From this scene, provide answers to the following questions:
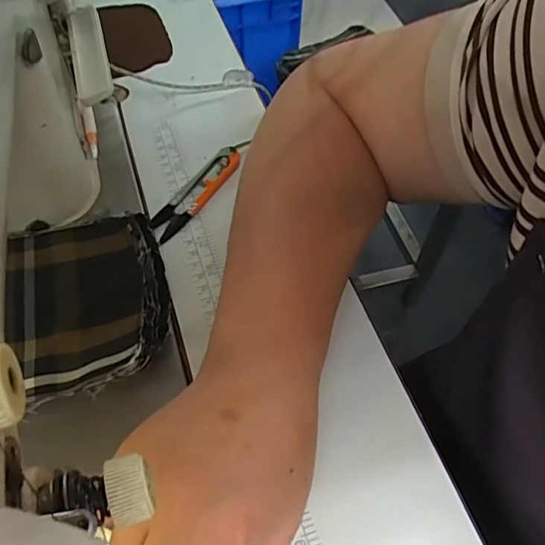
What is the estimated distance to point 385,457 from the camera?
0.284 m

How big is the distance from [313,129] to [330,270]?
0.317 ft

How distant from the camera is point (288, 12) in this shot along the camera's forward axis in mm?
680

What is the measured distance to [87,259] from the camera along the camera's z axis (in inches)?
13.50

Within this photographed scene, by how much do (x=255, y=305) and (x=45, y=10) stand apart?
9.88 inches

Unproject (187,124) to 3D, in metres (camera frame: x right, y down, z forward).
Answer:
(-0.070, -0.122, 0.431)

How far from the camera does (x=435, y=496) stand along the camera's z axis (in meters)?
0.276

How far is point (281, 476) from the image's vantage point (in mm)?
227

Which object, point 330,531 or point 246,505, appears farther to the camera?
point 330,531

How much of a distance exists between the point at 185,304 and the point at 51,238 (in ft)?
0.332

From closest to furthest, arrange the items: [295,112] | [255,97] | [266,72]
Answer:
[295,112] → [255,97] → [266,72]

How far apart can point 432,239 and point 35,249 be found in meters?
0.874

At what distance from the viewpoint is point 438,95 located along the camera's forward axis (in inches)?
11.46

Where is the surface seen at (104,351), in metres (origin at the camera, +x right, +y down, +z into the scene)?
(-0.097, 0.046, 0.301)

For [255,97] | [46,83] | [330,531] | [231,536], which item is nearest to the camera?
[231,536]

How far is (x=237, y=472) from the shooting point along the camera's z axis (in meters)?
0.218

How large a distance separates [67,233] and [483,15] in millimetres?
283

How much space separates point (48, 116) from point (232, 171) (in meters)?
0.134

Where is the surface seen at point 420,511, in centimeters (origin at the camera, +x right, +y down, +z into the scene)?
(7.7, 12.5, 27.2)

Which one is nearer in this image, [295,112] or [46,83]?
[46,83]

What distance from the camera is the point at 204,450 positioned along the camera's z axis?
22.5 centimetres

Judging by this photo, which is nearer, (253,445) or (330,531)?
(253,445)

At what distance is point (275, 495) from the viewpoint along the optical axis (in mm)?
223
